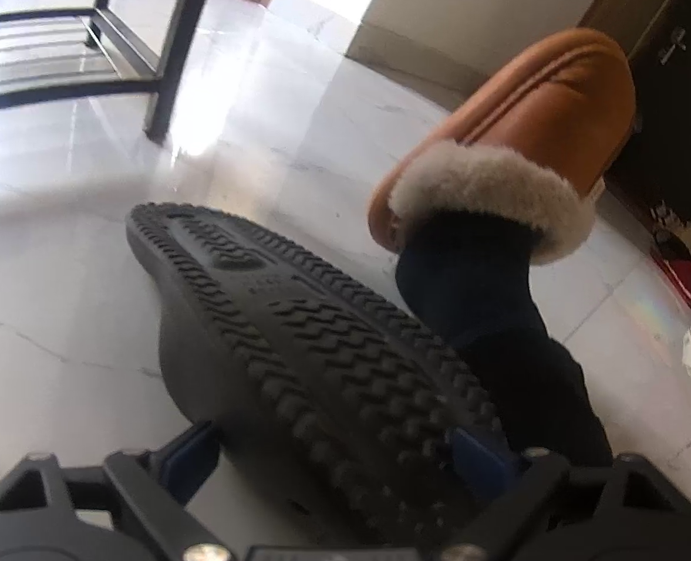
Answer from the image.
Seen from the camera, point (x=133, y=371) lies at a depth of 20.9 centimetres.
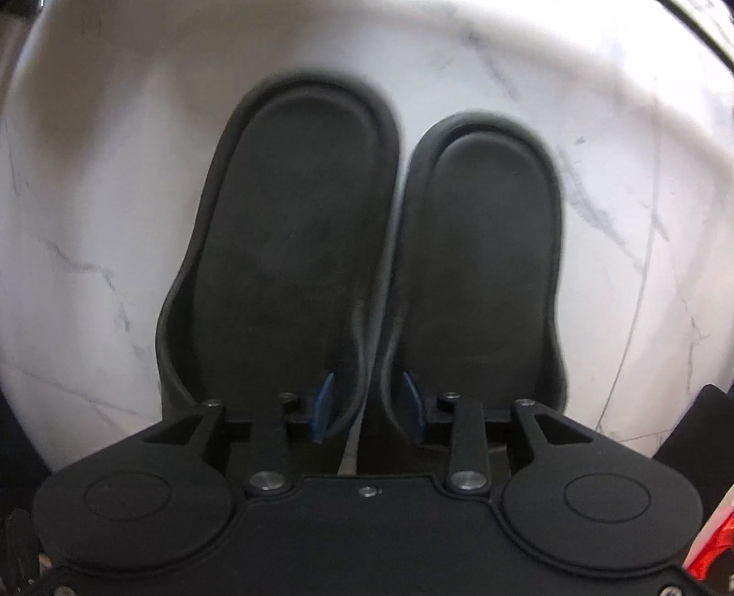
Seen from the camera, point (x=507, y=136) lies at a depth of 16.0 centimetres.
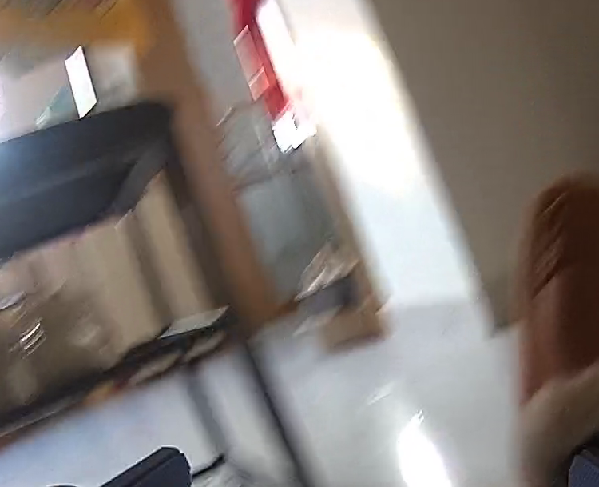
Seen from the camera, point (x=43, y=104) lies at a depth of 292.9 centimetres.
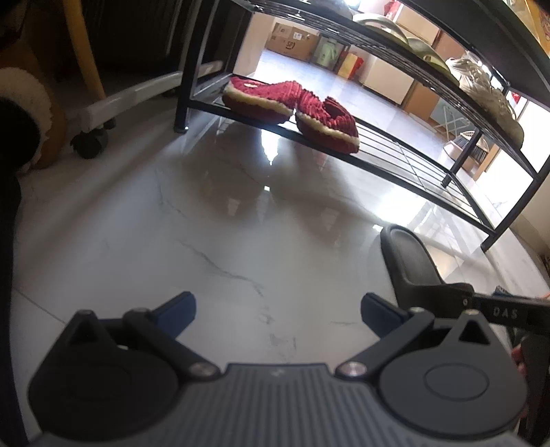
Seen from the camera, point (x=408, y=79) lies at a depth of 199.3 centimetres.
